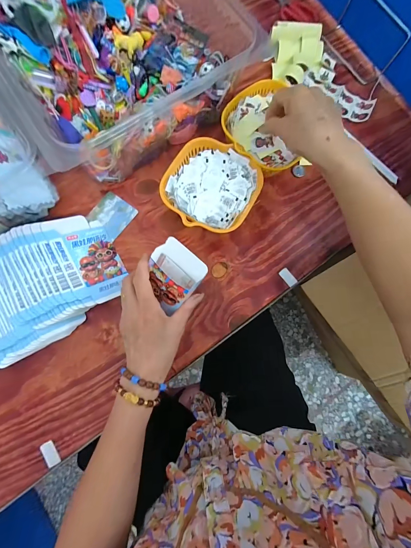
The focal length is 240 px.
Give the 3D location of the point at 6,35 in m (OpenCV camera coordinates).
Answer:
(-0.256, -0.306, 0.312)

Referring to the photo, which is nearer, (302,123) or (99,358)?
(302,123)

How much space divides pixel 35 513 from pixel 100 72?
0.859m

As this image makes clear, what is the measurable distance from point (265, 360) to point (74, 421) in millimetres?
353

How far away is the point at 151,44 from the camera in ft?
1.307

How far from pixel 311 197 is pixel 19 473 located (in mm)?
614

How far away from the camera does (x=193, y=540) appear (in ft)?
0.684

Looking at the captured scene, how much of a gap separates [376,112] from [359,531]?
63.9 cm

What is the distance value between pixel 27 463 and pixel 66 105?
0.508m

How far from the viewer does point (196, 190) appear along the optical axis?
39.4 cm

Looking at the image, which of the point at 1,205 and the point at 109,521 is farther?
the point at 1,205

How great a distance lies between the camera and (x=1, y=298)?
0.333 metres

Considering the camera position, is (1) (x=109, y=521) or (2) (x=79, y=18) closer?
(1) (x=109, y=521)

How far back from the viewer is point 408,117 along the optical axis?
49.3cm

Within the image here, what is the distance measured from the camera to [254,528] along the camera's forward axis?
0.725 ft

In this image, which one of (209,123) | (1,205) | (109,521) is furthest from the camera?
(209,123)

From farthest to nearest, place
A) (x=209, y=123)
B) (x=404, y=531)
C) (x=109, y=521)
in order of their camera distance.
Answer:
(x=209, y=123) → (x=109, y=521) → (x=404, y=531)

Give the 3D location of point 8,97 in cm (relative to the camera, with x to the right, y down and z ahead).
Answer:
(-24.4, -21.9, 30.2)

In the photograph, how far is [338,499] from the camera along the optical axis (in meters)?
0.192

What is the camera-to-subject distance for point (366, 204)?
10.51 inches

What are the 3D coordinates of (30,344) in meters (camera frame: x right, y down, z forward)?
(-0.240, 0.097, 0.334)

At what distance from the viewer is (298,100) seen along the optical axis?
0.947 ft

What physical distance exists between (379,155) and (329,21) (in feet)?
1.105
